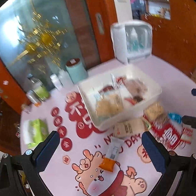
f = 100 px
**Question:** How much distance separates the camera from the blue packet at pixel [175, 117] in m?
**Answer:** approx. 0.314 m

**Question:** Which is nearer to the camera, would you say: the green tissue box at pixel [36, 132] or the surface at [35, 118]?
**Answer:** the green tissue box at pixel [36, 132]

**Question:** What's the distance from my viewpoint to the cracker pack at pixel [154, 110] in m?
**Answer:** approx. 0.355 m

**Question:** Say whether the beige packet at pixel [128, 127] is located less than 0.2 m from the camera that shot this.
**Answer:** no

**Question:** How far is the white-orange packet at pixel [110, 155] from me, looking through this camera in m?
**Answer:** approx. 0.292 m

